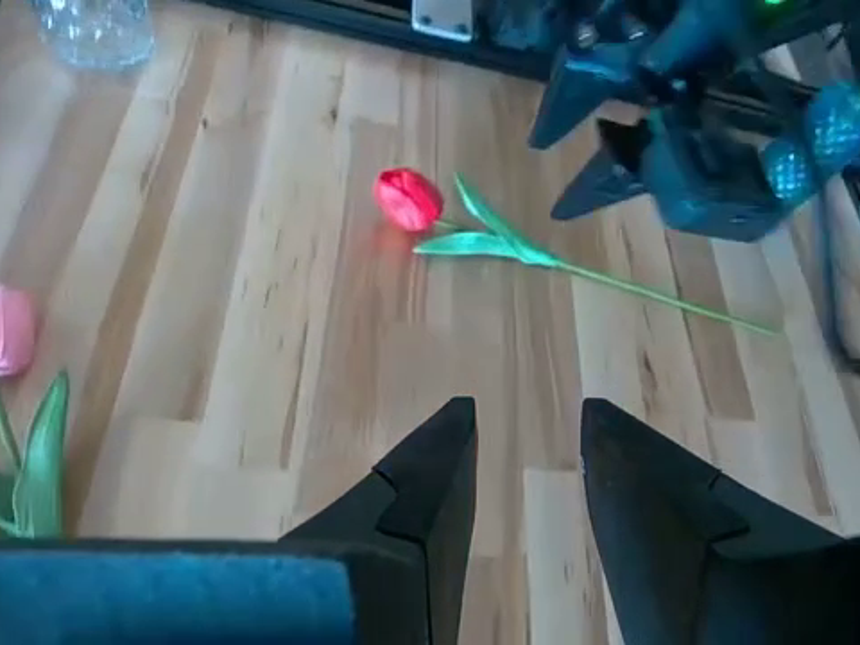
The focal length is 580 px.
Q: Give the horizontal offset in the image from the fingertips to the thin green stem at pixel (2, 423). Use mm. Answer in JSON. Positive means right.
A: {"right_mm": -233}
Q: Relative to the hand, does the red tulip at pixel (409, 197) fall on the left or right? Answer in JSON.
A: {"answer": "left"}
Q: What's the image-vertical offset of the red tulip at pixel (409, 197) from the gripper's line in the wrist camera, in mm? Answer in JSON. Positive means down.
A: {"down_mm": -6}
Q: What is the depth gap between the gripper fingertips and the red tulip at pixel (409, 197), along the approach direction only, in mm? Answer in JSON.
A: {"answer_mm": 283}
